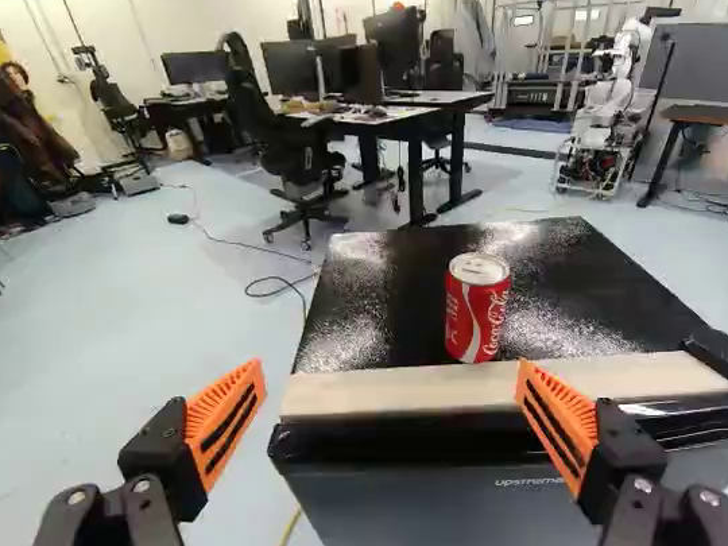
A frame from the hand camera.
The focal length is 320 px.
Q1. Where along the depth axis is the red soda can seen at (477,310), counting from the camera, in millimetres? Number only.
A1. 287

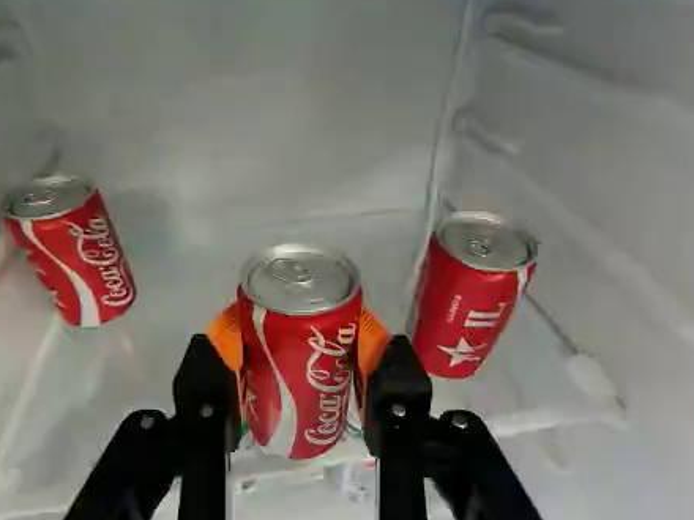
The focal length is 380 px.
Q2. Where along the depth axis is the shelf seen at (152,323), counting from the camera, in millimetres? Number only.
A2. 313

